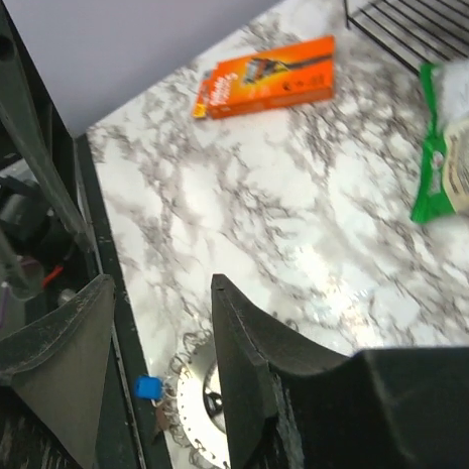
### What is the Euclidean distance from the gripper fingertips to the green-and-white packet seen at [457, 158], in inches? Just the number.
13.1

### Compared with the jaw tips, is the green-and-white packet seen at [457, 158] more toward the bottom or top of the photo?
top

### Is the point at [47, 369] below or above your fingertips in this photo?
below

